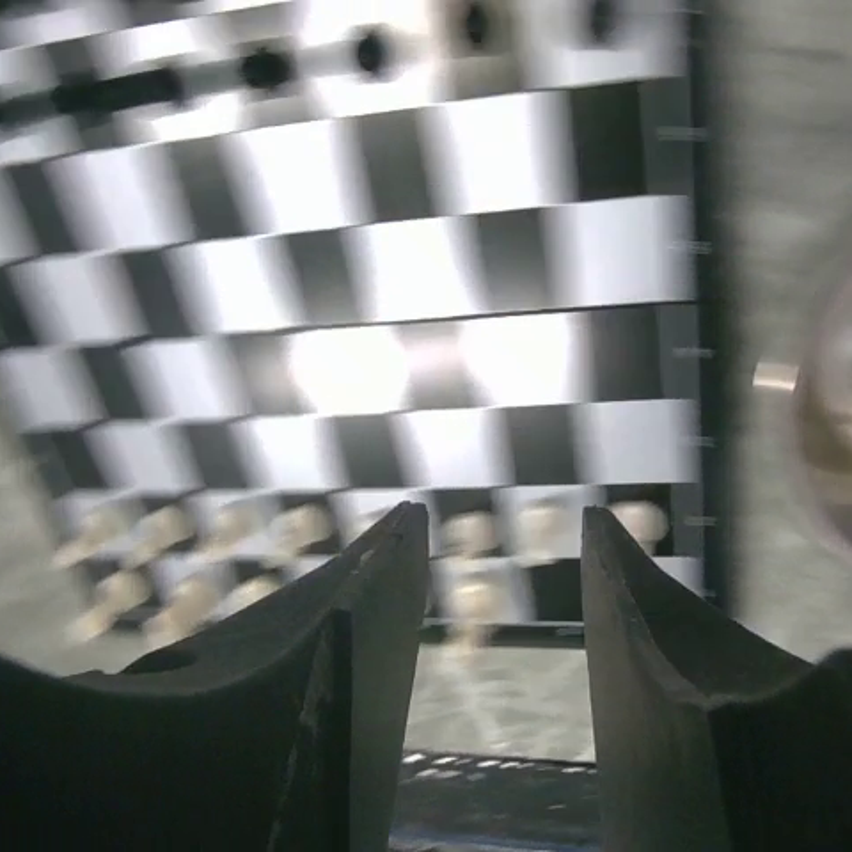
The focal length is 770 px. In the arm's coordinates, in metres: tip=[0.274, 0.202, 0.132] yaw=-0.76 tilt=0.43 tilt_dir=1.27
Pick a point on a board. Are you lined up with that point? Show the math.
Board: pixel (320, 261)
Spot straight below the gripper: (582, 327)
Offset right in the picture ≈ -0.084 m
Offset up in the picture ≈ 0.018 m
Picture right, in the arm's axes = (cos(yaw), sin(yaw)) = (cos(-0.76), sin(-0.76)) = (0.725, -0.689)
Picture up, in the arm's axes = (-sin(yaw), cos(yaw)) = (0.689, 0.725)
Move = offset right × picture right + offset up × picture up = -0.084 × (0.725, -0.689) + 0.018 × (0.689, 0.725) = (-0.048, 0.071) m
New position = tip + move = (0.274, 0.202) + (-0.048, 0.071) = (0.226, 0.273) m
Distance to move = √((-0.048)² + 0.071²) = 0.086 m
Lined up (within 0.02 m)? 0.086 ≥ 0.02, so no
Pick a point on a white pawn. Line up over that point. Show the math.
White pawn: pixel (121, 590)
Spot straight below the gripper: (582, 327)
Offset right in the picture ≈ -0.194 m
Offset up in the picture ≈ -0.128 m
Picture right, in the arm's axes = (cos(yaw), sin(yaw)) = (cos(-0.76), sin(-0.76)) = (0.725, -0.689)
Picture up, in the arm's axes = (-sin(yaw), cos(yaw)) = (0.689, 0.725)
Move = offset right × picture right + offset up × picture up = -0.194 × (0.725, -0.689) + (-0.128) × (0.689, 0.725) = (-0.229, 0.041) m
New position = tip + move = (0.274, 0.202) + (-0.229, 0.041) = (0.045, 0.243) m
Distance to move = √((-0.229)² + 0.041²) = 0.233 m
Lined up to begin with (within 0.02 m)? 0.233 ≥ 0.02, so no
